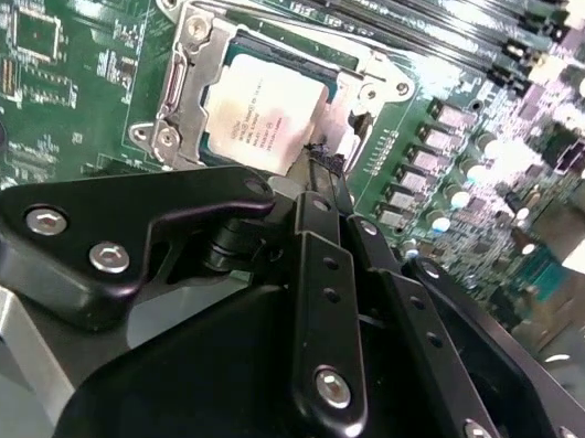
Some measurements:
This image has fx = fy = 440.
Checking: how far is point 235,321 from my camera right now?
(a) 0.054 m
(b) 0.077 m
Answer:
b
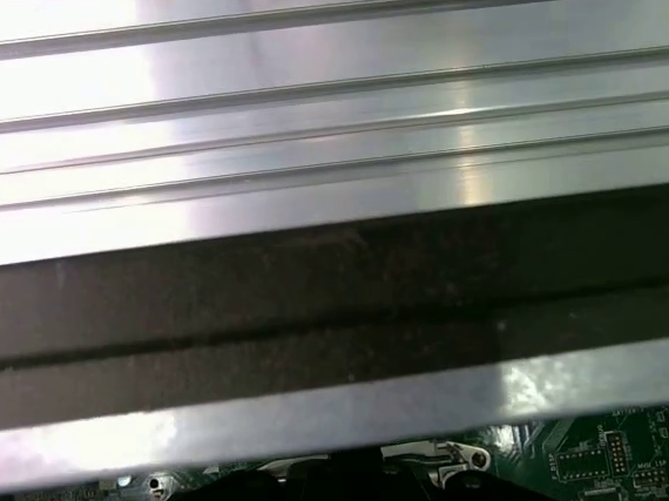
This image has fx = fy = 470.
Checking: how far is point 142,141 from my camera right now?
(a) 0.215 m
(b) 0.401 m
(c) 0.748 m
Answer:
a
